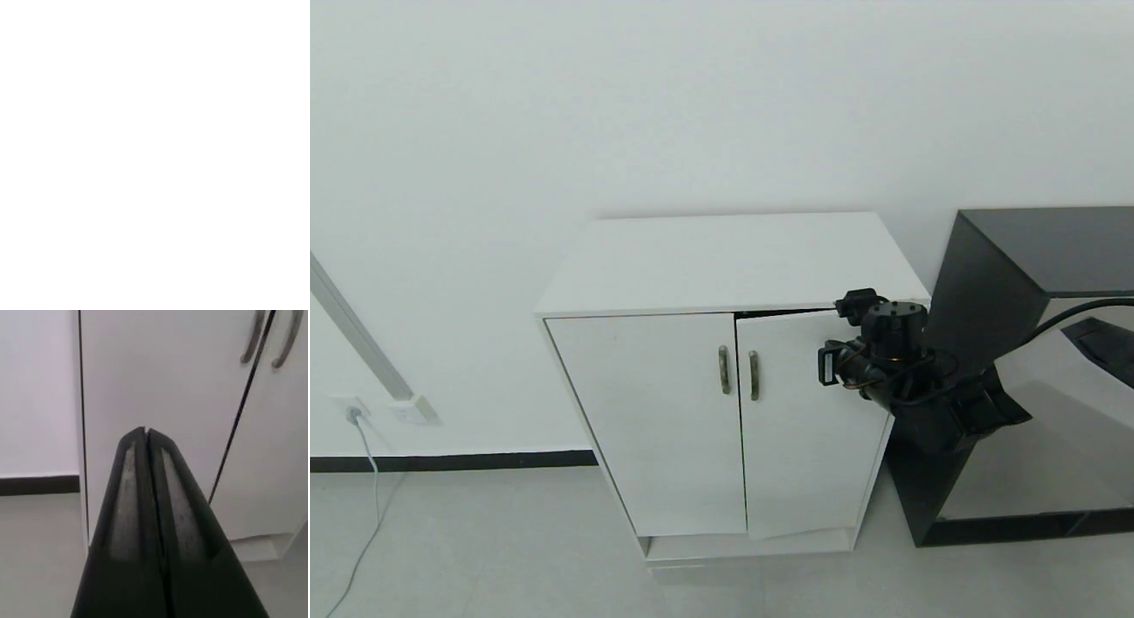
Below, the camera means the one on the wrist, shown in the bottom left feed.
which farther the cabinet at (175, 382) or the point at (47, 468) ... The point at (47, 468).
estimated depth of the point at (172, 430) ... 71.9 cm.
depth at the point at (248, 449) ... 80.3 cm.
the point at (281, 541) vs the point at (70, 410) nearer ... The point at (70, 410).
